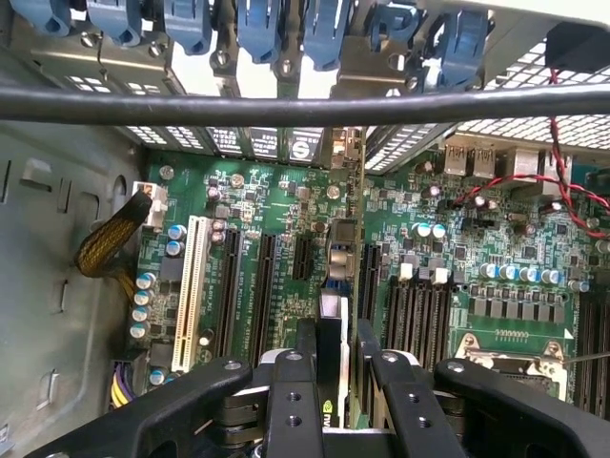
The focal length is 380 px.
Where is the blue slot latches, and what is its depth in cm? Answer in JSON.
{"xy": [257, 28], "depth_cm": 10.5}
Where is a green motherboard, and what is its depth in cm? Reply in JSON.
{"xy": [457, 239], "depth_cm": 23.3}
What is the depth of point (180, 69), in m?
0.119
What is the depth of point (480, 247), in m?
0.234
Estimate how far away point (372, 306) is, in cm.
22.1
